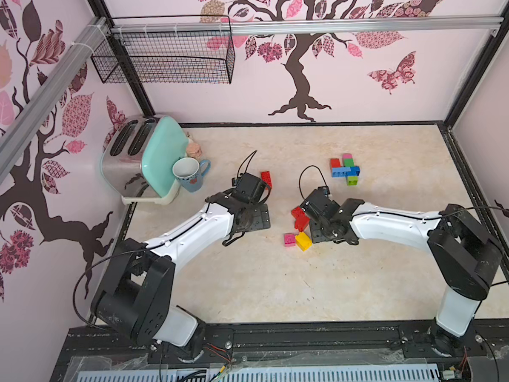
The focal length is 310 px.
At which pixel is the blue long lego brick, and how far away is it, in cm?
(345, 171), 105.8 cm
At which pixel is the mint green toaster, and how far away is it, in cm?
(138, 157), 91.3 cm
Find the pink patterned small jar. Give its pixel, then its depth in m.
(193, 150), 1.010 m
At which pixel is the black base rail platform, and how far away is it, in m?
(395, 347), 0.744 m
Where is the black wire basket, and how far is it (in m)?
(201, 49), 0.958 m
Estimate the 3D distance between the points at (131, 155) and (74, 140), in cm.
15.0
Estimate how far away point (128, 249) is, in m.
0.452
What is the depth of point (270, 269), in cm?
87.5
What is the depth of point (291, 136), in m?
1.215
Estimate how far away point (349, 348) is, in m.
0.748
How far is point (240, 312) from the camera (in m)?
0.804
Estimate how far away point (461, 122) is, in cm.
123.1
